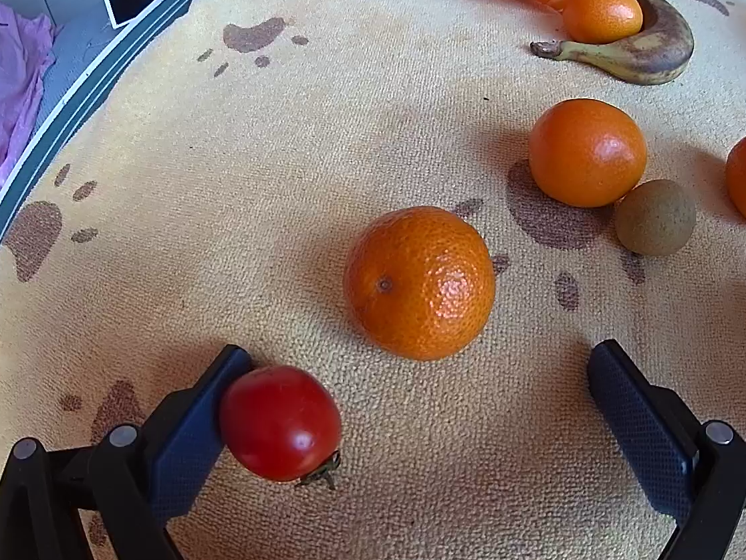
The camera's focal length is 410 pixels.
Sweeping your eyes right to left across the picture, which one do you see second, the mandarin seen at (418, 279) or the small red tomato seen at (281, 424)?
(1) the mandarin
(2) the small red tomato
(2) the small red tomato
Would shifting the small red tomato seen at (281, 424) a little to the left in the picture bring it closer to the mandarin seen at (418, 279) there?
(1) yes
(2) no
(2) no
With y measured upward from the image's bottom edge, is the y of the small red tomato seen at (281, 424) greater than the y of the mandarin seen at (418, 279)?
(1) yes
(2) no
(2) no
